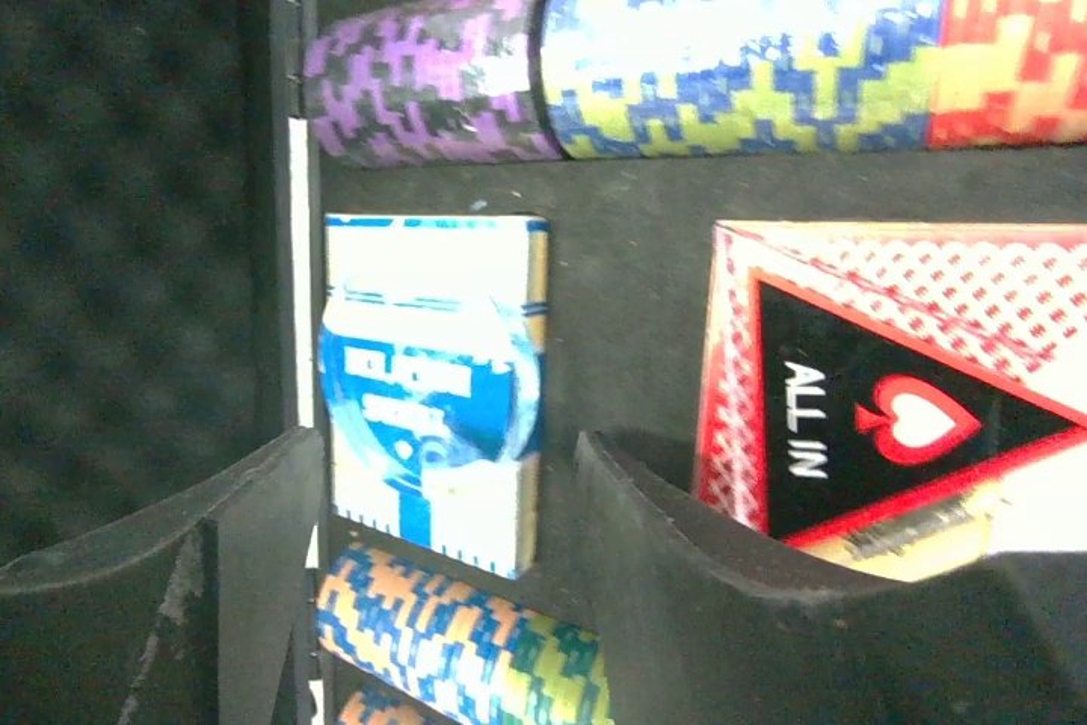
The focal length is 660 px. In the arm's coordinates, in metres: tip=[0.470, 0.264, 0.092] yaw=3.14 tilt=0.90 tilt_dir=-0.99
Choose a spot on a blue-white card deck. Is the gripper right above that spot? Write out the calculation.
Blue-white card deck: at (431, 397)
Where the gripper would land: (485, 426)
Error right in the image ≈ -0.017 m
Error up in the image ≈ 0.005 m
Image right, in the arm's axes = (cos(yaw), sin(yaw)) = (cos(3.14), sin(3.14)) = (-1.000, 0.002)
Image up, in the arm's axes = (-sin(yaw), cos(yaw)) = (-0.002, -1.000)
Move = error right × image right + error up × image up = -0.017 × (-1.000, 0.002) + 0.005 × (-0.002, -1.000) = (0.017, -0.005) m
New position = tip + move = (0.470, 0.264) + (0.017, -0.005) = (0.487, 0.259) m
Distance to move = √(0.017² + (-0.005)²) = 0.018 m
Lined up (within 0.02 m)? 0.018 < 0.02, so yes
